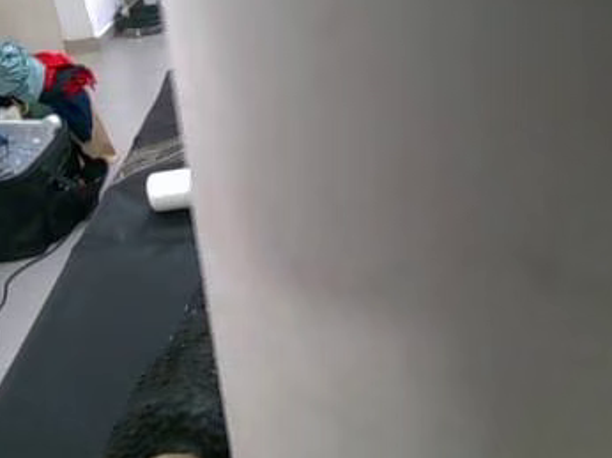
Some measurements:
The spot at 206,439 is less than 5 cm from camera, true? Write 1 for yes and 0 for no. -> 0
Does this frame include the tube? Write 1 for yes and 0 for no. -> 1
